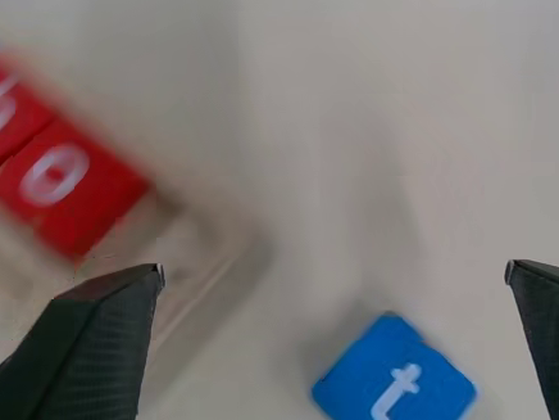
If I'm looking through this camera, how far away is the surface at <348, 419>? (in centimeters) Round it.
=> 13 cm
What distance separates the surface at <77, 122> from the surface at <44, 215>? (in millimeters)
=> 33 mm
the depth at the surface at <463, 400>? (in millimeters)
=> 127 mm
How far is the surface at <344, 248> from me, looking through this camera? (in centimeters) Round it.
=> 15 cm
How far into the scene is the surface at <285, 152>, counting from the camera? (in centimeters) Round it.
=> 17 cm
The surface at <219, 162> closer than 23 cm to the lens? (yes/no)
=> yes
